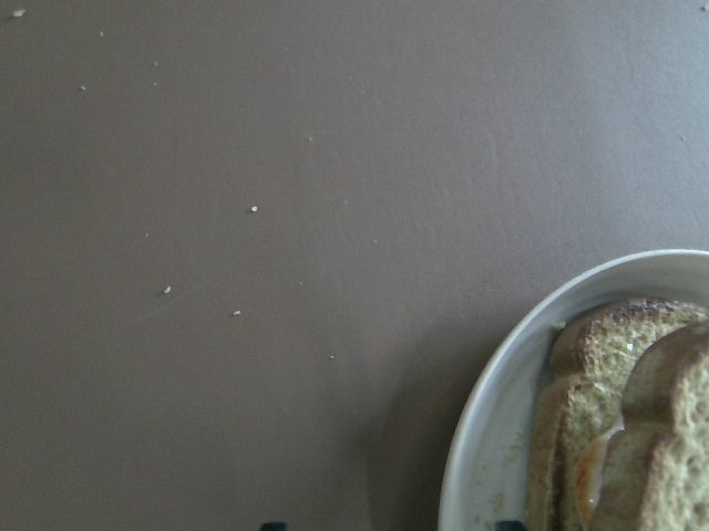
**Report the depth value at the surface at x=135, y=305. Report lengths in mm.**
173 mm

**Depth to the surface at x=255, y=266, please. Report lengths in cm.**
18 cm

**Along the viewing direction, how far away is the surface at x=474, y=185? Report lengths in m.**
0.21 m

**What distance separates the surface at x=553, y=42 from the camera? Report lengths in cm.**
23 cm

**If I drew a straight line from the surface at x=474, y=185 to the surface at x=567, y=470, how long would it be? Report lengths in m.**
0.11 m

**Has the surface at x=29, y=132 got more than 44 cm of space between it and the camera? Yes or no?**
No

